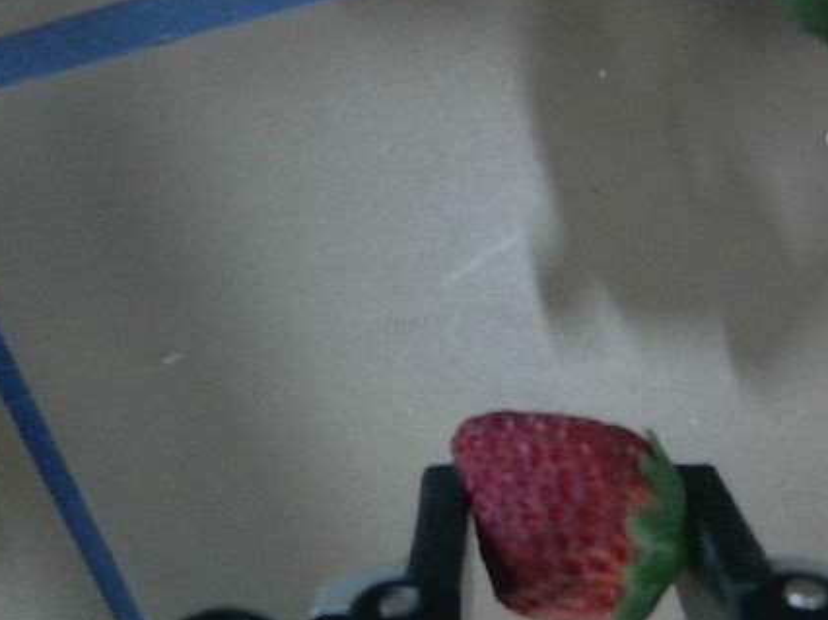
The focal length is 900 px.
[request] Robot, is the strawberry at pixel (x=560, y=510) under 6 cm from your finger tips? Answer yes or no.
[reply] yes
